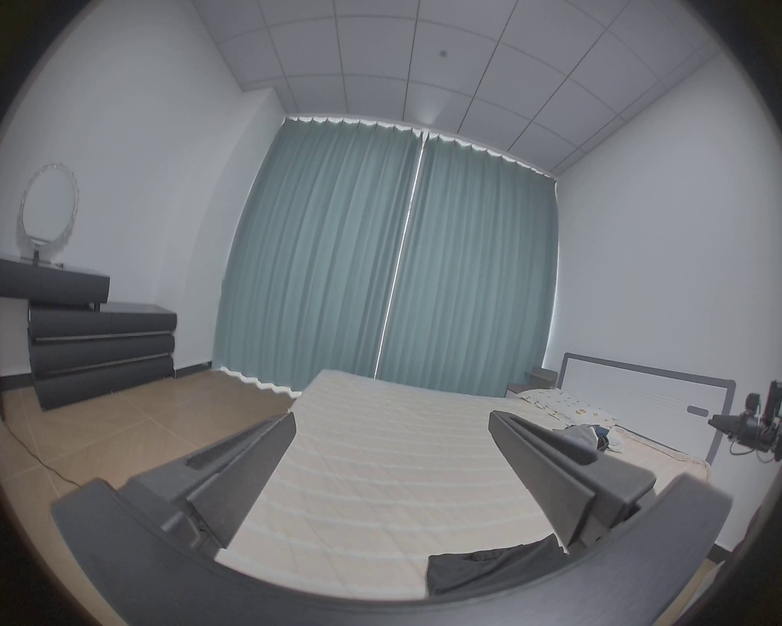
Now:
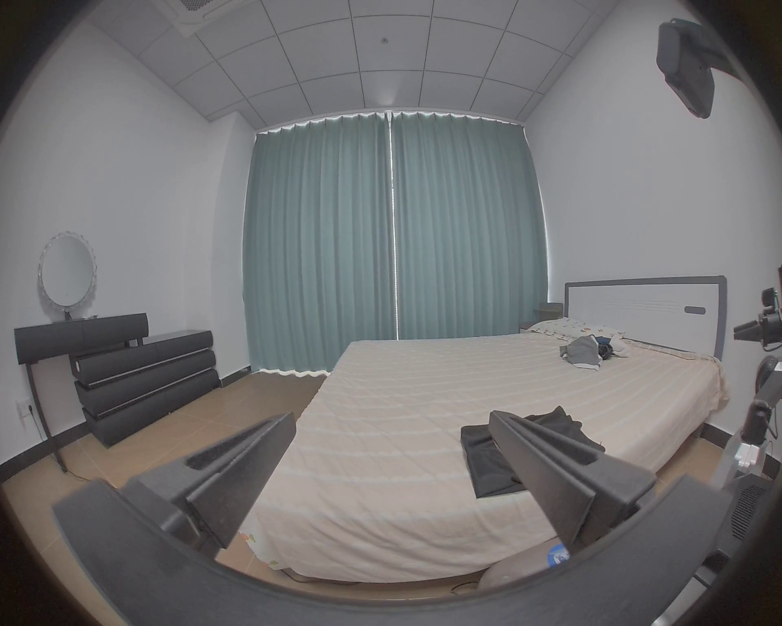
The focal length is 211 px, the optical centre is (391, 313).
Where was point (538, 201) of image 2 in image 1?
[554, 260]
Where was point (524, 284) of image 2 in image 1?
[522, 344]
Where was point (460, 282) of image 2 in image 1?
[457, 328]
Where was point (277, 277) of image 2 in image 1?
[263, 274]
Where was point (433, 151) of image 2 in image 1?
[460, 184]
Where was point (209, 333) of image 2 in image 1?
[174, 316]
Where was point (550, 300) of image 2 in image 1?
[545, 365]
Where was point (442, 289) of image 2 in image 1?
[435, 331]
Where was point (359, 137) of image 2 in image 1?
[388, 149]
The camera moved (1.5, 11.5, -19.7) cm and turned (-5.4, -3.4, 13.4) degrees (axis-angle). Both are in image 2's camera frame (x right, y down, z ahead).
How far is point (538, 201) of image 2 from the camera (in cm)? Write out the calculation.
Match in image 1: (554, 260)
Lens distortion: too large to triangulate
Depth by eye ≈ 190.5 cm
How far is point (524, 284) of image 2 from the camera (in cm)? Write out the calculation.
Match in image 1: (522, 344)
Lens distortion: too large to triangulate
Depth by eye ≈ 201.7 cm
